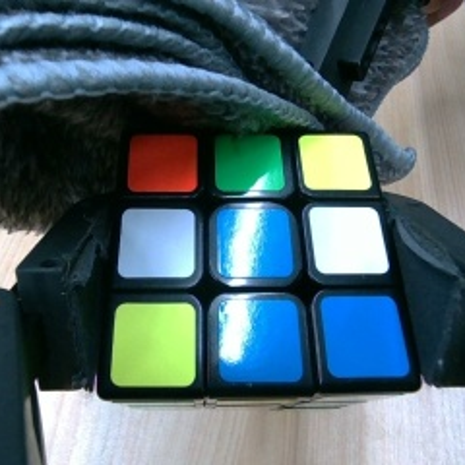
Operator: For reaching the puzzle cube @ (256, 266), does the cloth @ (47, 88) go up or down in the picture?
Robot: down
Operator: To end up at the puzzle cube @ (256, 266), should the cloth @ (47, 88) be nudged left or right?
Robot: right
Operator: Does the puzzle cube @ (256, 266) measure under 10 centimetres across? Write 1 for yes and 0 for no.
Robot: 1
